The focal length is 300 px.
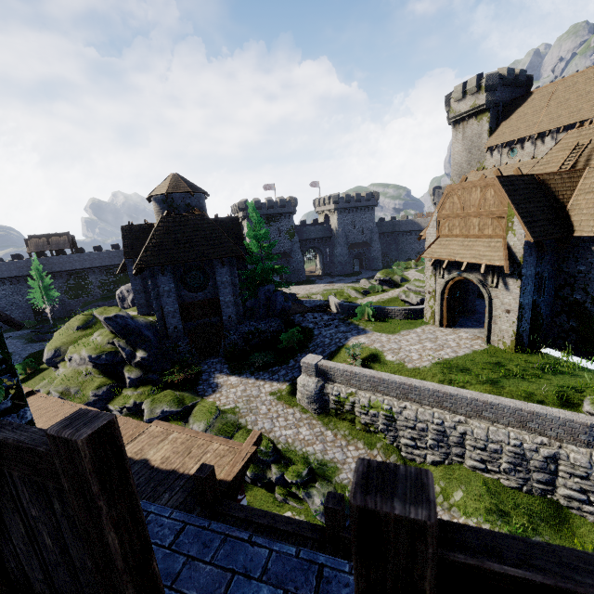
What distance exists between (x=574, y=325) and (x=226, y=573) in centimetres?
2024

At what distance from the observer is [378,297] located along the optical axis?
35281 millimetres

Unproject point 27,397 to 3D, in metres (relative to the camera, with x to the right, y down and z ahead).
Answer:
(-11.83, 4.42, 13.03)

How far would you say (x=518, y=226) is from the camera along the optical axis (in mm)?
14445

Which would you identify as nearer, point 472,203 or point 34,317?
point 472,203

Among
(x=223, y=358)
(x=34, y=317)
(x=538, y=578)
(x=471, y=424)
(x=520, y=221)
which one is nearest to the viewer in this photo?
(x=538, y=578)

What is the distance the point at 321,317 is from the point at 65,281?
168 ft

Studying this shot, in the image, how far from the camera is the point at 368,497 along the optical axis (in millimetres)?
594

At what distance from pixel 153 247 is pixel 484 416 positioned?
20.7 meters

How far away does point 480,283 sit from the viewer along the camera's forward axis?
1666 centimetres

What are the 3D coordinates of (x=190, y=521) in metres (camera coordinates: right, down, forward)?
(-0.86, 1.82, 2.41)

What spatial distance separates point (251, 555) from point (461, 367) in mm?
15692

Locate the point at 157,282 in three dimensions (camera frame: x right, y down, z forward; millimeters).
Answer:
(-9458, -974, 20109)

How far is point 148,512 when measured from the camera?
2520mm

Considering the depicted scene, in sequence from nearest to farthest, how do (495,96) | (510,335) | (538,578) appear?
(538,578), (510,335), (495,96)

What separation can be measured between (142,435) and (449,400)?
40.5 ft

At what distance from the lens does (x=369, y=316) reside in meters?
22.5

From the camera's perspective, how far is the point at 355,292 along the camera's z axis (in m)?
36.6

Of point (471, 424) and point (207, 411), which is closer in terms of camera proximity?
point (471, 424)

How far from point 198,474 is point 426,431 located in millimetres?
10934

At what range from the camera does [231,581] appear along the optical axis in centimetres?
197

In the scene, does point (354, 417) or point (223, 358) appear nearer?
point (354, 417)

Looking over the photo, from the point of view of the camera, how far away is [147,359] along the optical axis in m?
19.0
